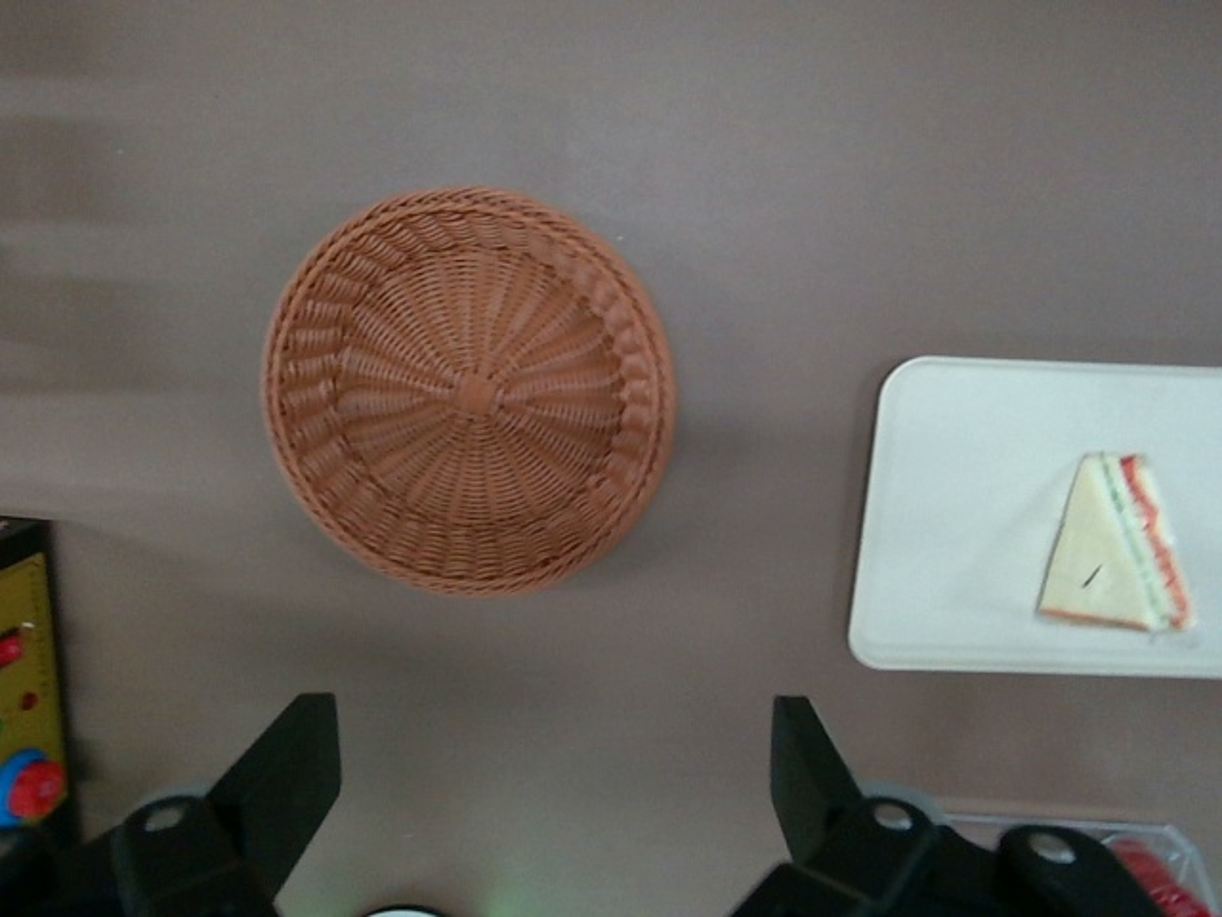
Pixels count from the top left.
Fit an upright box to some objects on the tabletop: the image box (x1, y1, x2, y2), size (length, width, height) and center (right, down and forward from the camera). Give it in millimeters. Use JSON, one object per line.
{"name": "brown wicker basket", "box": [263, 187, 676, 594], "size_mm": [285, 283, 59], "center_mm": [-100, -46, 556]}

